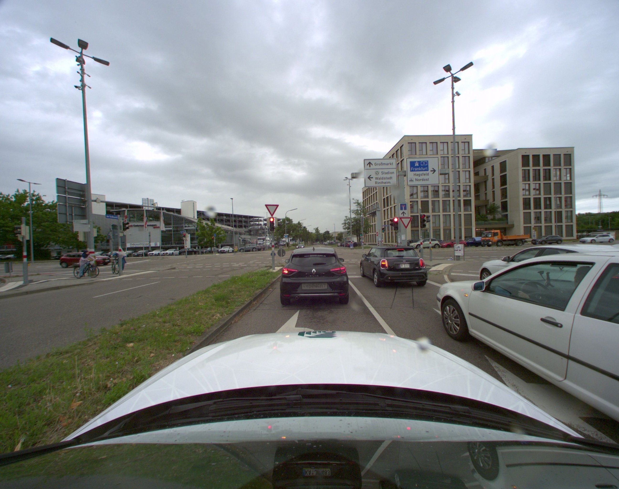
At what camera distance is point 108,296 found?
748 cm

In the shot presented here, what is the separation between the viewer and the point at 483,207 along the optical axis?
6919 centimetres

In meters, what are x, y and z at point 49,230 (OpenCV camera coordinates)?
(-46.15, -2.24, 40.49)

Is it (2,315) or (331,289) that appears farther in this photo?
(2,315)

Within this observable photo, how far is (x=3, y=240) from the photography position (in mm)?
38281

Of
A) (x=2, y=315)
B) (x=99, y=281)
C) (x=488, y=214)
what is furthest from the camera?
(x=488, y=214)

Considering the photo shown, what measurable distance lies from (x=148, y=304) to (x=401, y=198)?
199ft

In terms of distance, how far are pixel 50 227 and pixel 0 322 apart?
53885mm

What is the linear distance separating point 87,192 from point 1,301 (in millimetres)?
10210

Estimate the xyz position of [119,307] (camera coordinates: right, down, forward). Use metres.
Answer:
(-5.05, 1.65, 6.02)

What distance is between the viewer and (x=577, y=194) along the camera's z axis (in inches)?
2282

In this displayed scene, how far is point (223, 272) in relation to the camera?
13.9 m

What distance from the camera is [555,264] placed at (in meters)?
2.30

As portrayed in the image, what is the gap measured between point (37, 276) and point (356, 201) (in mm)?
52239

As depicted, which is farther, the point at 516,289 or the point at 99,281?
the point at 99,281

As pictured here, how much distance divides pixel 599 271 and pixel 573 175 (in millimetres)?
85382

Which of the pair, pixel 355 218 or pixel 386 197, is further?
pixel 386 197

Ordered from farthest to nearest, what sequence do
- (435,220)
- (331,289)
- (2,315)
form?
(435,220) → (2,315) → (331,289)

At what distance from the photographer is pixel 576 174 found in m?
57.9

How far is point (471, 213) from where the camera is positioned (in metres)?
56.8

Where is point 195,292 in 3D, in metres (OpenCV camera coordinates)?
(-3.82, 1.59, 7.50)

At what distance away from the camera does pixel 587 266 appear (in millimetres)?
1949

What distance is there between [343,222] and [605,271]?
2203 inches
